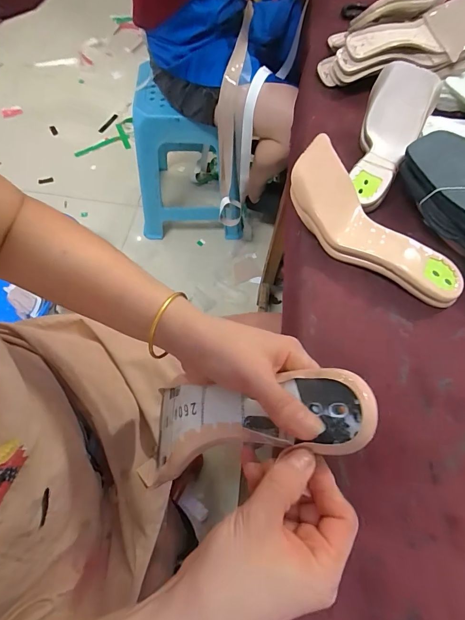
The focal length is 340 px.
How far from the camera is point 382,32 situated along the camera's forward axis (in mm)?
552

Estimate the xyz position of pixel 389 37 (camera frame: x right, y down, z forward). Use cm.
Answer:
(26.1, -45.4, 54.9)

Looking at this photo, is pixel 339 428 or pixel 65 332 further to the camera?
pixel 65 332

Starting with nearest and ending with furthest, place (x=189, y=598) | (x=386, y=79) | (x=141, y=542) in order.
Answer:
(x=189, y=598) → (x=141, y=542) → (x=386, y=79)

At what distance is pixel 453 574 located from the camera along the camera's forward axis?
0.962 ft

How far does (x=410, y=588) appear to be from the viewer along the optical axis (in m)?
0.289

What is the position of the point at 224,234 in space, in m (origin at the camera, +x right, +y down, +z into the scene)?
(-0.031, -0.290, 1.297)

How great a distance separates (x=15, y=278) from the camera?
0.973ft

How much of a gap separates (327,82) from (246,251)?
70.6 centimetres

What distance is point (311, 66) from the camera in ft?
2.063

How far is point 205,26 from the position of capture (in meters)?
0.734

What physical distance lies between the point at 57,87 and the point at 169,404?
6.772ft

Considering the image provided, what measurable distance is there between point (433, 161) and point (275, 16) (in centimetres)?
88.6

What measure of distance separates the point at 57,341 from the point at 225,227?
95.6 centimetres

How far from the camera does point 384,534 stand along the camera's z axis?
1.010 feet

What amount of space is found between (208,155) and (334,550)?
1.418 meters

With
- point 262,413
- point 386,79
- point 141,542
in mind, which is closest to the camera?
point 262,413

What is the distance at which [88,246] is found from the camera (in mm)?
288

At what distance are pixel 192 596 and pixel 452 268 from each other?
40.2 centimetres

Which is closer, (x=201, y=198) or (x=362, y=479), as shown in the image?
(x=362, y=479)

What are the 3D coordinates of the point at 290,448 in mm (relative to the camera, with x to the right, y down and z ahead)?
(39, 91, 227)

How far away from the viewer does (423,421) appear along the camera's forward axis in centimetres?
35.5

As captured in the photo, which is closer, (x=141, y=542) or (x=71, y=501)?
(x=71, y=501)
